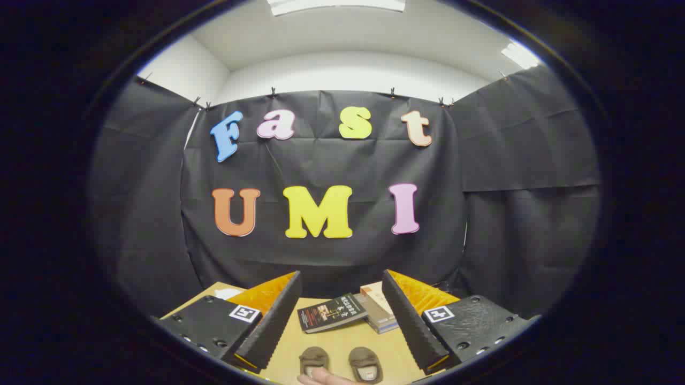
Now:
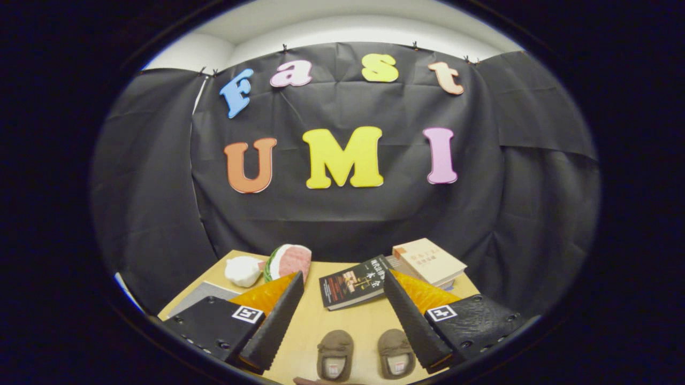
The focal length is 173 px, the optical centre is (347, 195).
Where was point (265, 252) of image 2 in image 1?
[247, 287]
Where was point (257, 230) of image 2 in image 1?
[240, 268]
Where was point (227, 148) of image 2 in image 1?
[214, 192]
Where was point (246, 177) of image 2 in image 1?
[232, 222]
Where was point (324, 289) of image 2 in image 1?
[301, 318]
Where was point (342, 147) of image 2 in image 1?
[317, 204]
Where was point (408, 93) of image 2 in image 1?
[379, 150]
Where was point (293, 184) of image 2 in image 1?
[273, 232]
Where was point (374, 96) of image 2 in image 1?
[347, 154]
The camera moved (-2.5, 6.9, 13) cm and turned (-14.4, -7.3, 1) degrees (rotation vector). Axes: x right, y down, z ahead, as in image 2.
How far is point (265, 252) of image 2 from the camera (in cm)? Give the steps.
In image 1: (247, 287)
Lens distortion: too large to triangulate
Estimated depth ≈ 84.7 cm
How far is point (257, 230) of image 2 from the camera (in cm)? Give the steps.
In image 1: (240, 268)
Lens distortion: too large to triangulate
Estimated depth ≈ 83.0 cm
